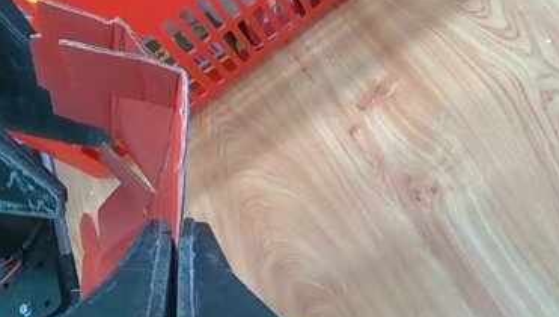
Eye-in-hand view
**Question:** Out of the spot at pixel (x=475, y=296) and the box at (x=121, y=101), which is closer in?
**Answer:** box at (x=121, y=101)

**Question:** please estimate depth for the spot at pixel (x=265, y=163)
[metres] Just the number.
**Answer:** 0.510

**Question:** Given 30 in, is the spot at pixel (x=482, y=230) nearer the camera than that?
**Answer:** Yes

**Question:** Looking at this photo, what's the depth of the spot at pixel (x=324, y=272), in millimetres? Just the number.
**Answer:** 448

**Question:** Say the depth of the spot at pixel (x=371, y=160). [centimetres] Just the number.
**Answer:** 47.5

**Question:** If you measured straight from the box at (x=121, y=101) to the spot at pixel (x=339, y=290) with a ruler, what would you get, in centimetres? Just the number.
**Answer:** 29.5

